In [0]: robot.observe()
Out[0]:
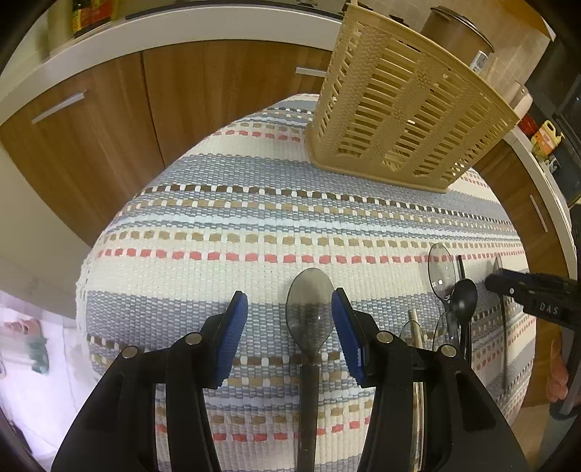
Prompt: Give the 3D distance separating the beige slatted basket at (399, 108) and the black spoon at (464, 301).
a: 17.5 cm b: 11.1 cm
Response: a

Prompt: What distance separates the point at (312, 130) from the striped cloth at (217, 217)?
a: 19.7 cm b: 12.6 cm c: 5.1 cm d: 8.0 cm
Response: b

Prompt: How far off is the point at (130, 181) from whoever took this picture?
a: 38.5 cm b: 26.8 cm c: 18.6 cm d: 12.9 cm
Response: a

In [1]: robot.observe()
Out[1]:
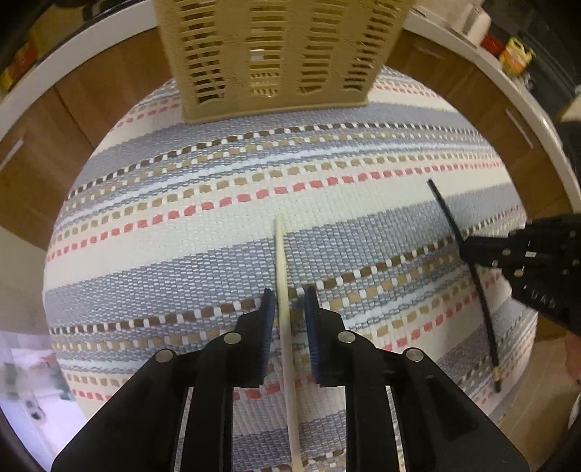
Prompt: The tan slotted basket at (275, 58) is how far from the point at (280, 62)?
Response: 0.6 cm.

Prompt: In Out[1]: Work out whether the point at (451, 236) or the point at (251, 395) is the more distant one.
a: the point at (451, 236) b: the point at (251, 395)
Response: a

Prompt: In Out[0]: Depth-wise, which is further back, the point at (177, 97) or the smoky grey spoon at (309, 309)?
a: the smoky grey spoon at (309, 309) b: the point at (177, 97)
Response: b

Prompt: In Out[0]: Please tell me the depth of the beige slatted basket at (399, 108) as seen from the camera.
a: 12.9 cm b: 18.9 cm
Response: a

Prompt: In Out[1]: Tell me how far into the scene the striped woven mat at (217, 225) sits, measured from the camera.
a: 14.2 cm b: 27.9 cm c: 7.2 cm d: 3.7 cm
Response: a

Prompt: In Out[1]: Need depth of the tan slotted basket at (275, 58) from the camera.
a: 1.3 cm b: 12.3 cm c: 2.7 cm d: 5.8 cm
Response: b

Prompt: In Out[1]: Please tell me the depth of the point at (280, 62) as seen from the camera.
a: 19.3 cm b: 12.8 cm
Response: b

